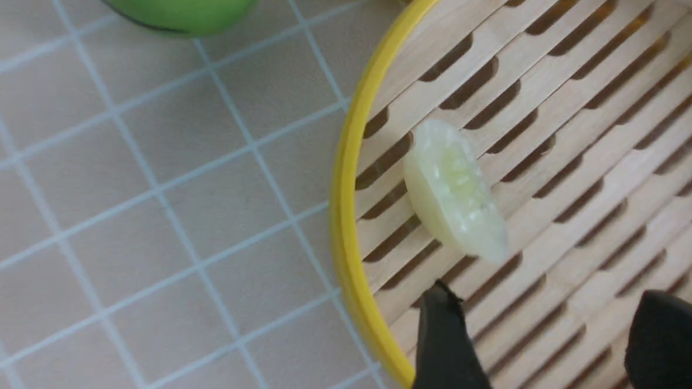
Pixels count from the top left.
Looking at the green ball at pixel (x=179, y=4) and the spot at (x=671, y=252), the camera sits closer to the green ball at pixel (x=179, y=4).
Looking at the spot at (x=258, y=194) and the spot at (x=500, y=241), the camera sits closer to the spot at (x=500, y=241).
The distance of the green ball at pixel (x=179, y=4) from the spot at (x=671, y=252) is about twenty-three centimetres.
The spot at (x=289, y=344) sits twenty-four centimetres from the camera.
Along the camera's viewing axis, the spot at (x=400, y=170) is twenty-one centimetres out.
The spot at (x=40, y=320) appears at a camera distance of twenty-three centimetres.
